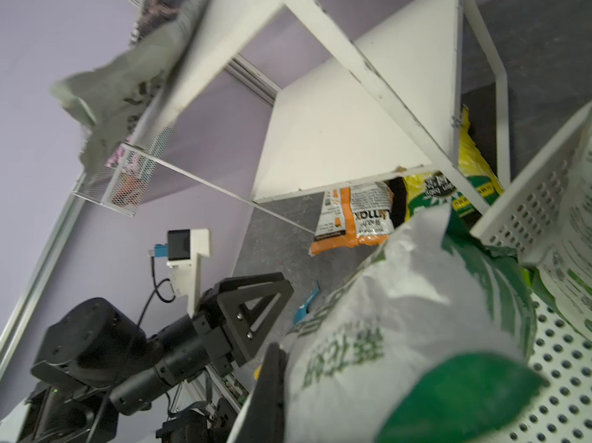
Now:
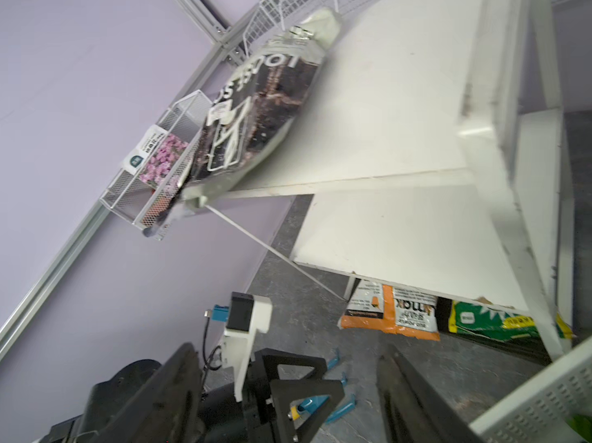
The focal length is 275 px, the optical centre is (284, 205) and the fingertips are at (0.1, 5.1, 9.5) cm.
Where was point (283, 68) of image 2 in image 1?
out of view
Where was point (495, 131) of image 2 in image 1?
out of view
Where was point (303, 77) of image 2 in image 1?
out of view
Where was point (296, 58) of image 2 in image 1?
out of view
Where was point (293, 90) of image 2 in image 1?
[174, 0]
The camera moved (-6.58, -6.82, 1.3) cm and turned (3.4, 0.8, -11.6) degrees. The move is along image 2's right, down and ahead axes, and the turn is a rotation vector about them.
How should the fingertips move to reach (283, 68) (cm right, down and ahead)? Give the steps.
Same point in image 1: out of view, so can't triangulate
Estimated depth: about 22.2 cm
Right of the camera: about 0.0 cm
Down from the camera: about -10.3 cm
From the fingertips = (right, down, depth) - fingertips = (0.0, -10.3, 22.2) - (0.1, 5.1, 9.5) = (-0.1, -15.4, 12.7) cm
Between the fingers? no
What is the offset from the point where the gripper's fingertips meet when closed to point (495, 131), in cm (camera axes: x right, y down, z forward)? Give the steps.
Same point in image 1: out of view, so can't triangulate
Estimated depth: about 9.2 cm
Right of the camera: about 7.1 cm
Down from the camera: about -2.3 cm
From the fingertips = (right, down, depth) - fingertips = (7.1, -2.3, 9.2) - (0.1, 5.1, 9.5) = (7.0, -7.4, -0.3) cm
Between the fingers? no
